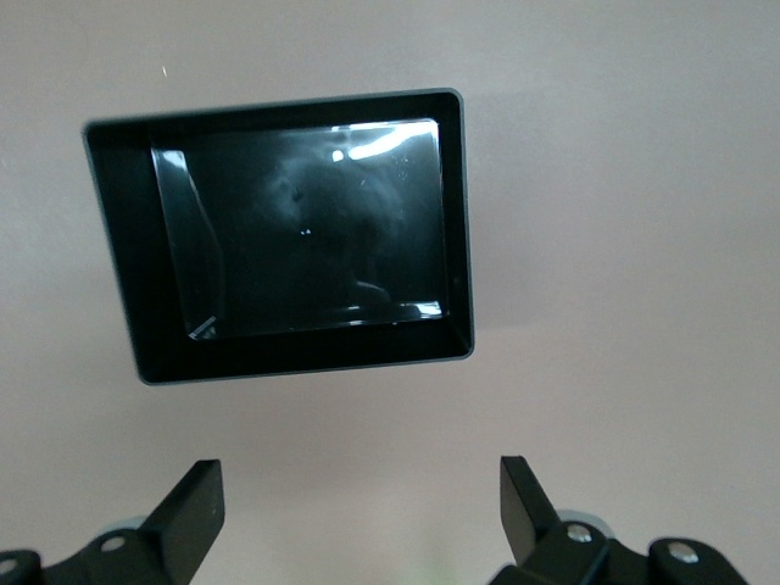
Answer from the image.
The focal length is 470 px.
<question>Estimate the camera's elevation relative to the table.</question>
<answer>Approximately 0.513 meters.</answer>
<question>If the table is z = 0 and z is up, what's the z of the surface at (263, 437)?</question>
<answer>Approximately 0.000 meters.</answer>
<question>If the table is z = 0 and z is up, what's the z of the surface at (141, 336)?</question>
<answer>Approximately 0.079 meters.</answer>
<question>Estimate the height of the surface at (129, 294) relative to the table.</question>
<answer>Approximately 0.082 meters.</answer>
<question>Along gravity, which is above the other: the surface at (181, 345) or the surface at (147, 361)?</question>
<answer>The surface at (147, 361).</answer>
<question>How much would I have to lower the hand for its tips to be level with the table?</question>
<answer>Approximately 0.370 meters.</answer>
